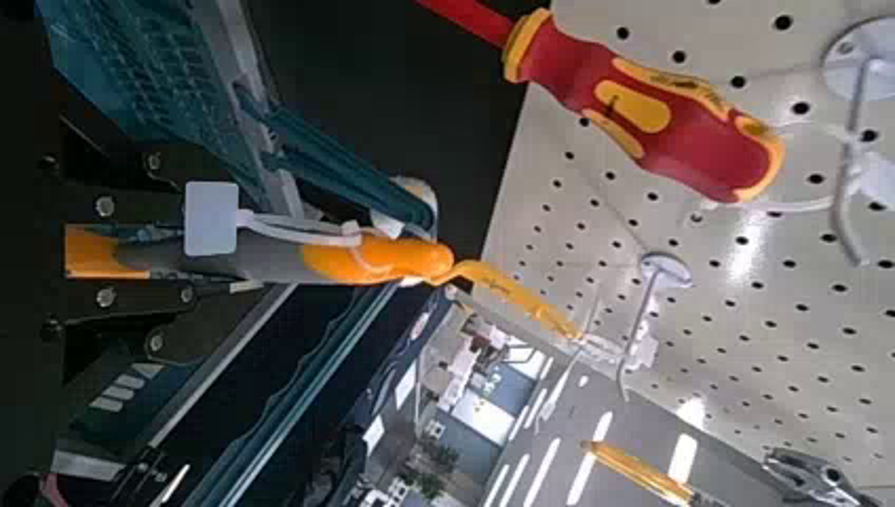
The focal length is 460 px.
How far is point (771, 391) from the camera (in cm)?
36.9
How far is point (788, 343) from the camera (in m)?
0.317
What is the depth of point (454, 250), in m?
0.515
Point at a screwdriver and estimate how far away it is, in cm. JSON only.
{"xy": [678, 129], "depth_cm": 14.8}
